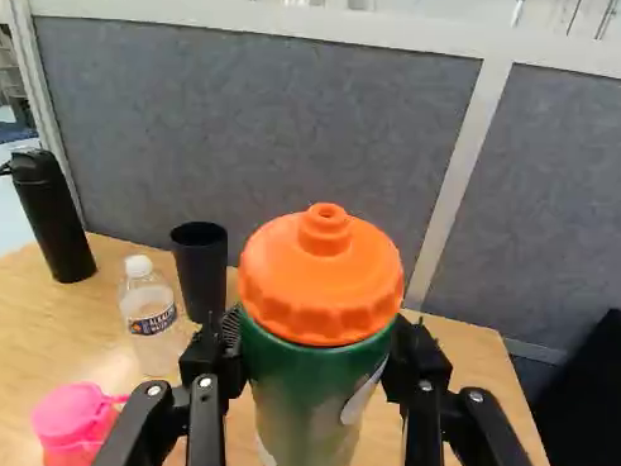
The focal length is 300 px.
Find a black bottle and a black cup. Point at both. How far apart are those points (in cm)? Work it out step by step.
Black bottle: pixel (55, 220), depth ~ 53.2 cm
Black cup: pixel (200, 270), depth ~ 47.8 cm
Gap in the image plane ~ 29.5 cm
Depth gap = 53.2 - 47.8 = 5.4 cm
Distance = sqrt(gap in the image plane**2 + depth gap**2) = sqrt(29.5**2 + 5.4**2) = 30.0 cm
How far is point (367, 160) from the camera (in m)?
0.55
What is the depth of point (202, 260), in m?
0.47
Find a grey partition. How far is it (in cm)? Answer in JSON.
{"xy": [252, 129], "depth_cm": 57.0}
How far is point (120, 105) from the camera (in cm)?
60.4
